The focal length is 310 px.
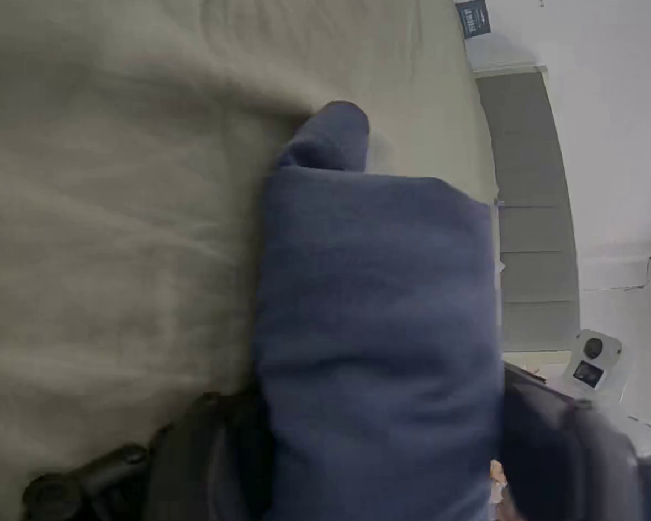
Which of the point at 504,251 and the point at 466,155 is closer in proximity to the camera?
the point at 466,155

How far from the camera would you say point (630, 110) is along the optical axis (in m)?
0.97

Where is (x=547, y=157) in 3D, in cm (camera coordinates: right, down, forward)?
(76.4, -37.2, 86.7)

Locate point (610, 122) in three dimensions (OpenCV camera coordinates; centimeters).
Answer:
(155.6, -80.5, 113.0)

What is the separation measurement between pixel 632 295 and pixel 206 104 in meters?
6.26

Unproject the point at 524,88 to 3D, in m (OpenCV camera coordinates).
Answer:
(0.765, -0.712, 0.952)

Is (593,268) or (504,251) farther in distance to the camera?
(593,268)

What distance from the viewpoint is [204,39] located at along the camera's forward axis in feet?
0.24

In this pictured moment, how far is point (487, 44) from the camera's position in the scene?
95.0 cm

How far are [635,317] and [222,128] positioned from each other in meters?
6.28

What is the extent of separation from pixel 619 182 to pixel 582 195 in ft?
1.22

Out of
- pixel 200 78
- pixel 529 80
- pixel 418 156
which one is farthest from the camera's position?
pixel 529 80

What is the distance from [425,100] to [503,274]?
2.577 feet

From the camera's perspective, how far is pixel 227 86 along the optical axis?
0.278ft

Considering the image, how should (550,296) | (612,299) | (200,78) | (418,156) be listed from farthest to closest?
(612,299)
(550,296)
(418,156)
(200,78)

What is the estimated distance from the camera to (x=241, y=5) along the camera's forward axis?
0.265ft

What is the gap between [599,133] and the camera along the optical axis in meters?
1.25

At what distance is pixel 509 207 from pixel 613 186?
197.7cm

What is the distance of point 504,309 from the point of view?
0.87 metres

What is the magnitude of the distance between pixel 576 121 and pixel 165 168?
197.1cm

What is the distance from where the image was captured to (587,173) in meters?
1.69

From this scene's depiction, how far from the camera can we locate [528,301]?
0.83 m
